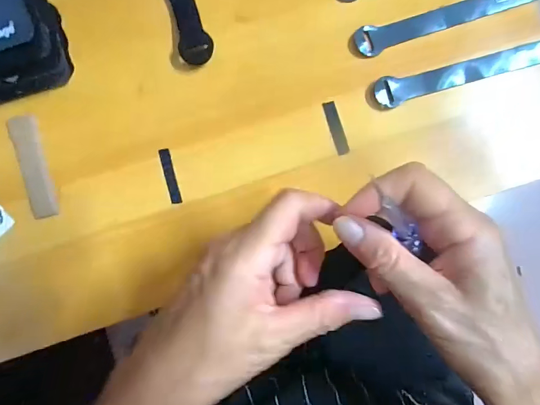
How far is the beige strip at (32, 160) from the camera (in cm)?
30.8
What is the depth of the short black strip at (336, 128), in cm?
31.8
